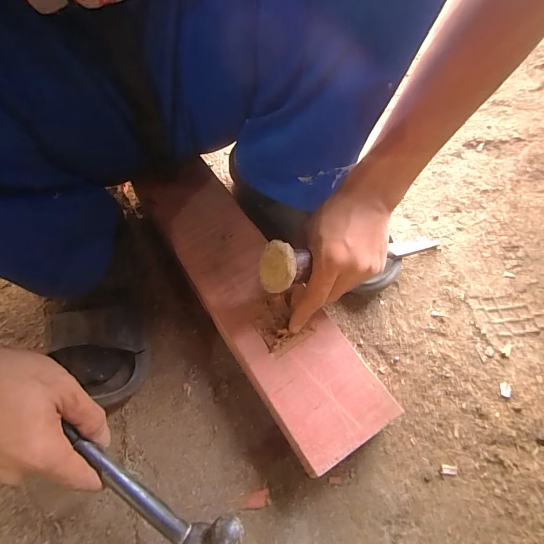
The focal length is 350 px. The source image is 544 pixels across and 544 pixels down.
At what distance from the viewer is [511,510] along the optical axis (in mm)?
326

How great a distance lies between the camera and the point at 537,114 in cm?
61.8

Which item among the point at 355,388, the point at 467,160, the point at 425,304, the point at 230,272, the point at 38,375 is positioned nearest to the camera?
the point at 38,375

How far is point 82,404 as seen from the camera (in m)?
0.26

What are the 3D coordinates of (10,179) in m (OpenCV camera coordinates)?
(-0.183, -0.065, 0.240)

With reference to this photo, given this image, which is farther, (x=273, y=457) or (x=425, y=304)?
(x=425, y=304)

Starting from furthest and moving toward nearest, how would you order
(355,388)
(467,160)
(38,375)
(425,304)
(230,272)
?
(467,160), (425,304), (230,272), (355,388), (38,375)

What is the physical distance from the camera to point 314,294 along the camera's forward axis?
320mm

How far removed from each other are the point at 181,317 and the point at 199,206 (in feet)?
0.46

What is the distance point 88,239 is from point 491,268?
480 mm

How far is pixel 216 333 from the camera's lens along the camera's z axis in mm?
423

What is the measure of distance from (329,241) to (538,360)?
0.970 feet

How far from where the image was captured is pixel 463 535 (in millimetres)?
316

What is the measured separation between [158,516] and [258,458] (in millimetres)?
109

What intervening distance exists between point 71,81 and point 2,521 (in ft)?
1.29

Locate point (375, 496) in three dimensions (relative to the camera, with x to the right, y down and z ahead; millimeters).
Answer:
(96, 209, 332)

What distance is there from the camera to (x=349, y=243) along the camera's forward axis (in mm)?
307

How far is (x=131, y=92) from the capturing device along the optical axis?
0.31 m

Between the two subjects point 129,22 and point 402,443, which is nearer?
point 129,22

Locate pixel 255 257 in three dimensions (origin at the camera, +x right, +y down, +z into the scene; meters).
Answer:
(-0.020, -0.016, 0.406)

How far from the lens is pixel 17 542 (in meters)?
0.31

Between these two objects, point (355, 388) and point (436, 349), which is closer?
point (355, 388)

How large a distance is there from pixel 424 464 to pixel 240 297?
9.56 inches
